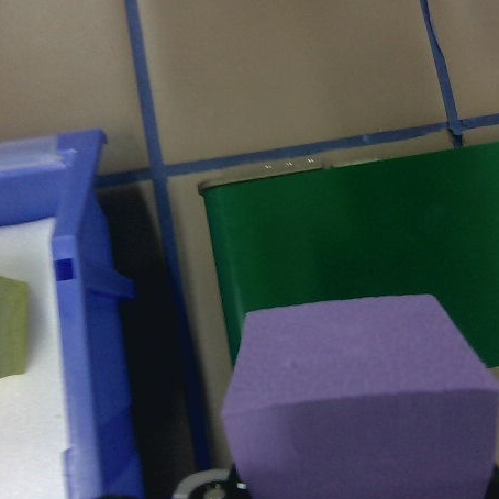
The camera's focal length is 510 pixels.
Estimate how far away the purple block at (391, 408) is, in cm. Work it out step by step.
Actual size ≈ 5.7 cm
Opposite edges: (223, 408), (497, 408)
Apparent size = 497 − 223 = 274 px
Depth = focal length × actual size ÷ apparent size = 510 × 5.7 ÷ 274 = 10.6 cm
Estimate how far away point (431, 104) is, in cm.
42.5
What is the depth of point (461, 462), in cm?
10.8
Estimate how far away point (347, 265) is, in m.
0.324
